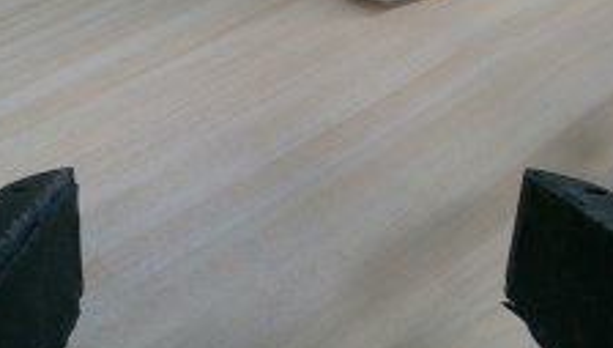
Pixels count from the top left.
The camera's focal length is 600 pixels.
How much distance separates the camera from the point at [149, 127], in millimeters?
roughly 156 millimeters
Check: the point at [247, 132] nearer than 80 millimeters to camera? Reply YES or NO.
NO
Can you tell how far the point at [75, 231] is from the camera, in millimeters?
roughly 91 millimeters
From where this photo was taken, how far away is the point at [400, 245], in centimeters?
roughly 14.9 centimeters
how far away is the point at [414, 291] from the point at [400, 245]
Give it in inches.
roughly 0.5 inches
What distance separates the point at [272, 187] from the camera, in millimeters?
roughly 152 millimeters
